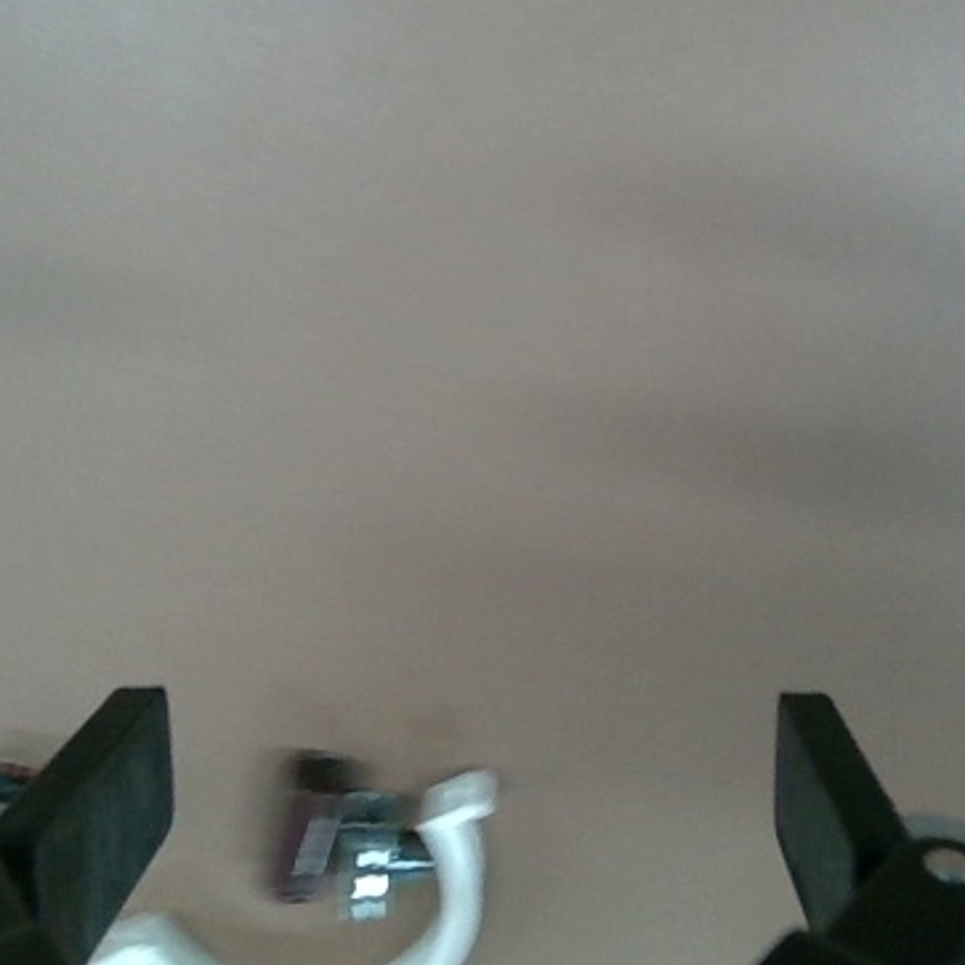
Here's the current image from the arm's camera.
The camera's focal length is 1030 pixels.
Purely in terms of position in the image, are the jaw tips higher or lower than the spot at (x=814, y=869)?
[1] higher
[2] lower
[1]
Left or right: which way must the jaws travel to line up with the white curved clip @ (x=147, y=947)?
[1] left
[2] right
[1]
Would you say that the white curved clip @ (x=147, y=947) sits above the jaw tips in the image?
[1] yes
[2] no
[2]
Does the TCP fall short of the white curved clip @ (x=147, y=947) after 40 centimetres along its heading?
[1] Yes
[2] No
[2]
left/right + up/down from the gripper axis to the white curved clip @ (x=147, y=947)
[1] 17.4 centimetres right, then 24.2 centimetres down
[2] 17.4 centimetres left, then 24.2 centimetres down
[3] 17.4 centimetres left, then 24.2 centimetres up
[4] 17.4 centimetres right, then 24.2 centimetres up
[2]
